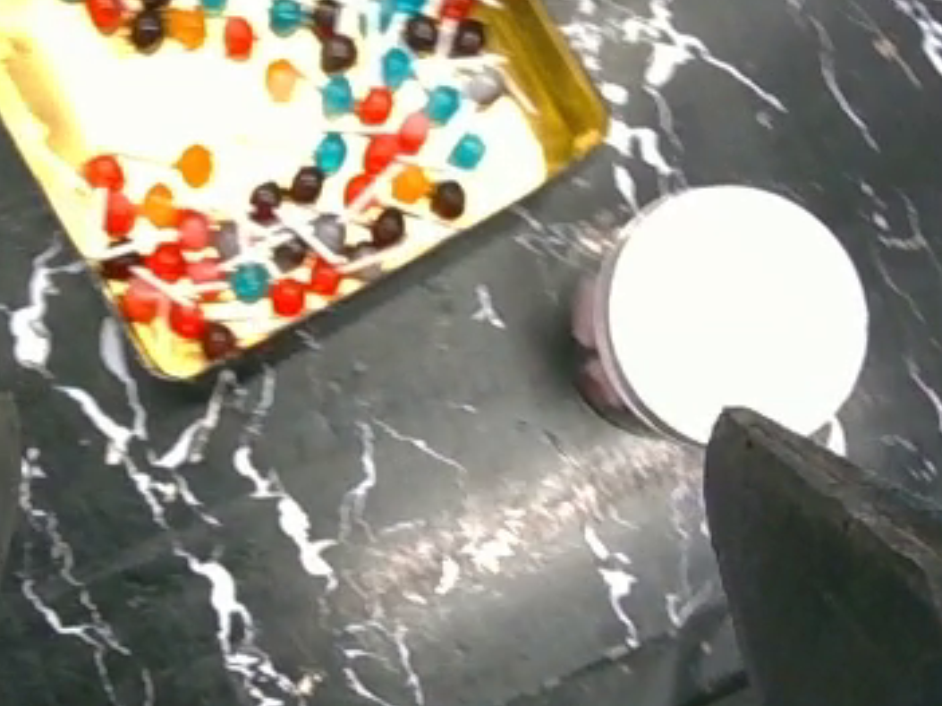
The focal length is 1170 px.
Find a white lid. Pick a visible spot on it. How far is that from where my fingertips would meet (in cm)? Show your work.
Where the fingertips would meet: pixel (357, 423), depth ≈ 14.9 cm
White lid: pixel (734, 312), depth ≈ 35.8 cm
Forward = object depth - fingertip depth = 35.8 - 14.9 = 20.9 cm
Right of the fingertips ≈ 11.3 cm
Down from the fingertips ≈ -0.9 cm
Distance = √(forward² + right² + down²) = √(20.9² + 11.3² + (-0.9)²) = 23.8 cm
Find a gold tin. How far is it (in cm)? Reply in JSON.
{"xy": [38, 46], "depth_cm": 40.1}
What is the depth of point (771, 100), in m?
0.433
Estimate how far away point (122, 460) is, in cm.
40.2
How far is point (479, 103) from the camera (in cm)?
40.8
